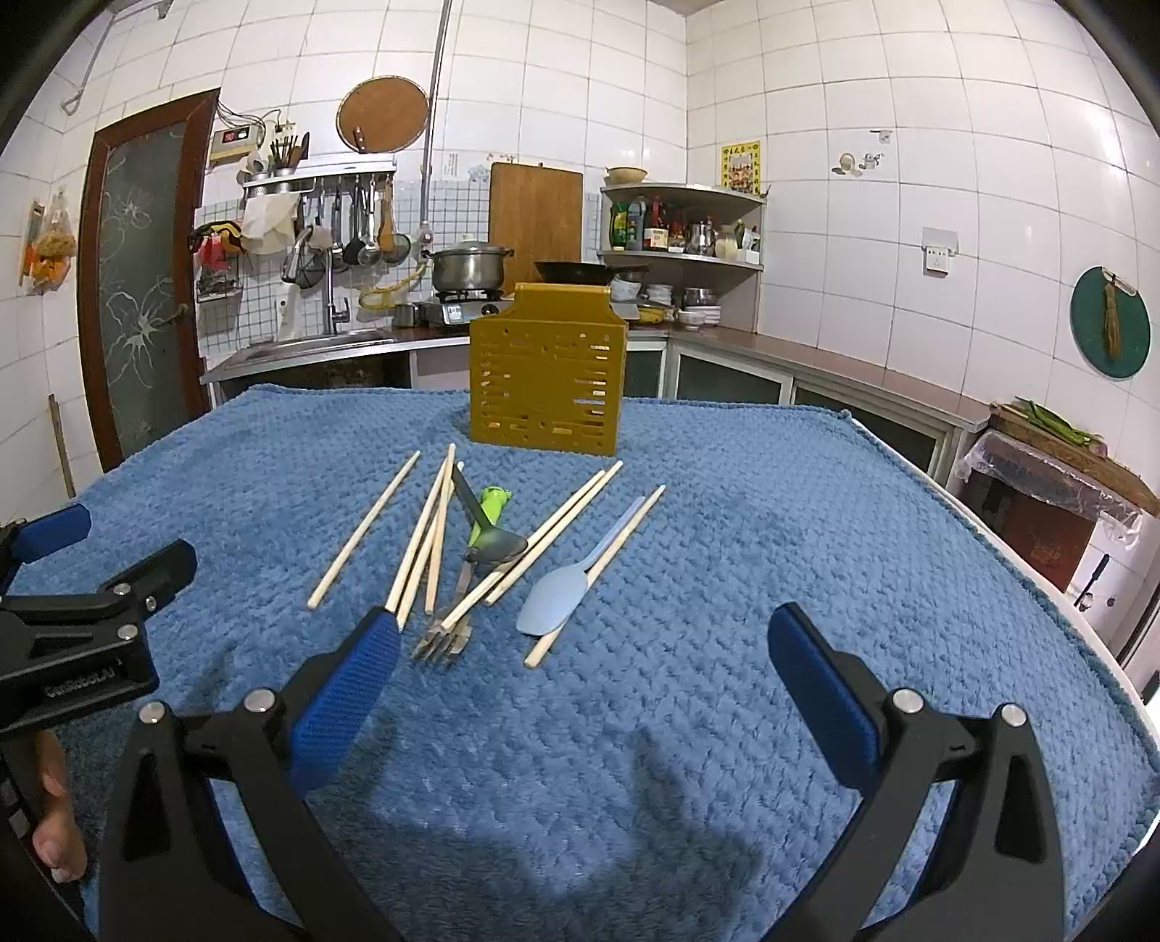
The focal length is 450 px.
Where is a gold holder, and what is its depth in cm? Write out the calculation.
Position in the image: (548, 388)
Endpoints: (469, 363), (624, 372)
Span in the image = sqrt((624 - 469)^2 + (372 - 363)^2) = 155 px
True span ≈ 15.3 cm
Depth = focal length * true span / span in the image = 450 * 15.3 / 155 = 44.4 cm
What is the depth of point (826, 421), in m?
0.60
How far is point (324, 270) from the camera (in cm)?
130.6
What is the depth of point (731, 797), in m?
0.14
